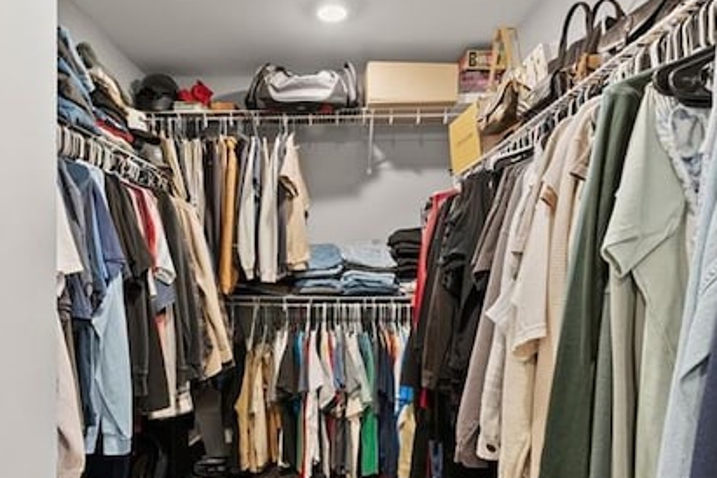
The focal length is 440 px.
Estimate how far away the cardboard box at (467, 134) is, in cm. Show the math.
Endpoints: (476, 103), (454, 174)
True size ≈ 33.5 cm
Size in pixels = √((476 - 454)² + (174 - 103)²) = 74 px
Depth = focal length · true size / size in pixels = 440 · 33.5 / 74 = 199.2 cm
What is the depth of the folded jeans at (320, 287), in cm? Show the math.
Endpoints: (294, 287), (341, 287)
True size ≈ 24.7 cm
Size in pixels = 341 - 294 = 47 px
Depth = focal length · true size / size in pixels = 440 · 24.7 / 47 = 231.2 cm
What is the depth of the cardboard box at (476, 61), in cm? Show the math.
Endpoints: (459, 59), (493, 59)
True size ≈ 17.7 cm
Size in pixels = 493 - 459 = 34 px
Depth = focal length · true size / size in pixels = 440 · 17.7 / 34 = 229.1 cm
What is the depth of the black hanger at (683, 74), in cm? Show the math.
Endpoints: (652, 77), (712, 77)
True size ≈ 8.9 cm
Size in pixels = 712 - 652 = 60 px
Depth = focal length · true size / size in pixels = 440 · 8.9 / 60 = 65.3 cm
